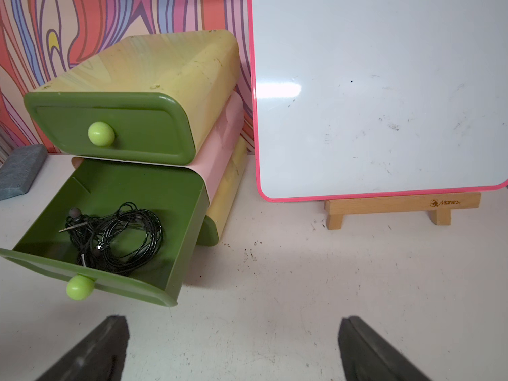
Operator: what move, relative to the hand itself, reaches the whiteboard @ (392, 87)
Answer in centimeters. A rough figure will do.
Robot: 20 to the right / 8 up / 26 forward
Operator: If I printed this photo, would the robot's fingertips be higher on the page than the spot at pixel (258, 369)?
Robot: yes
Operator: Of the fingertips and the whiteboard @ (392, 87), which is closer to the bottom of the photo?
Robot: the fingertips
